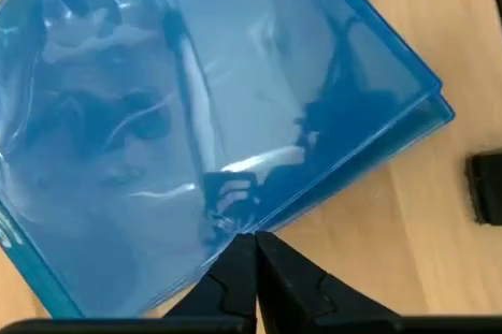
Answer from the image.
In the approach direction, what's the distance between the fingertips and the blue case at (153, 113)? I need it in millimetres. Approx. 37 mm.
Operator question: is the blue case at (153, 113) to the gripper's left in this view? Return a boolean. True
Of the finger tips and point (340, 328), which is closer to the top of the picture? The finger tips.
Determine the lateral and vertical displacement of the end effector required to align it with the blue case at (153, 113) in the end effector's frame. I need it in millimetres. 35 mm left, then 34 mm up.
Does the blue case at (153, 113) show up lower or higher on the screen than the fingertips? Higher.
